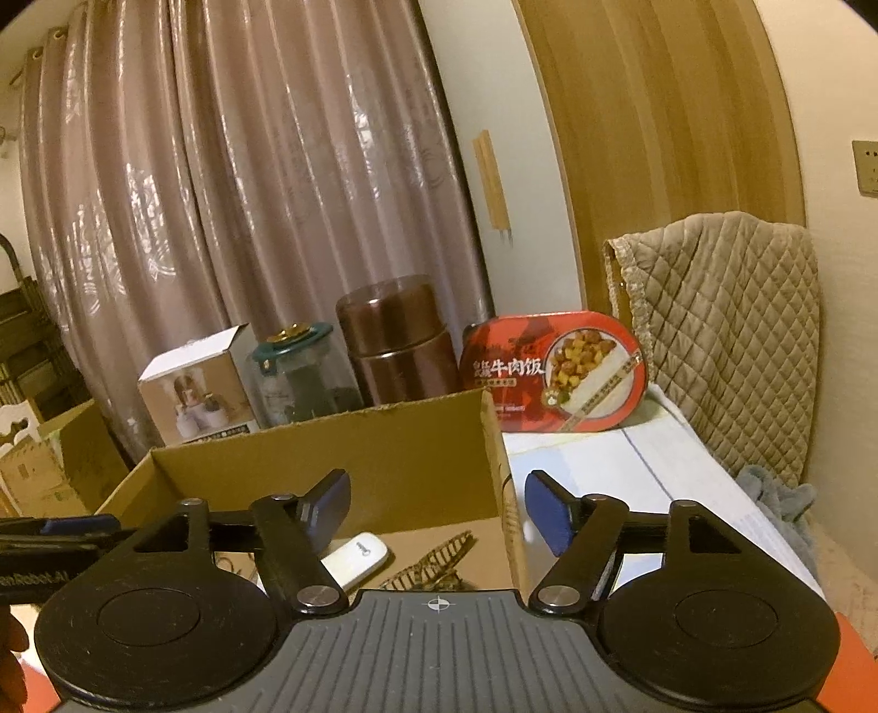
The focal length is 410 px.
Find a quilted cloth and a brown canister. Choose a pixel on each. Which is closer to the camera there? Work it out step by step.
Quilted cloth: at (724, 290), depth: about 45.0 cm
Brown canister: at (398, 340), depth: about 40.8 cm
Comparison: 40.8 < 45.0
Closer to the camera: brown canister
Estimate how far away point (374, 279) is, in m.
1.301
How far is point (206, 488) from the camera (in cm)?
34.4
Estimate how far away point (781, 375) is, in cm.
49.1
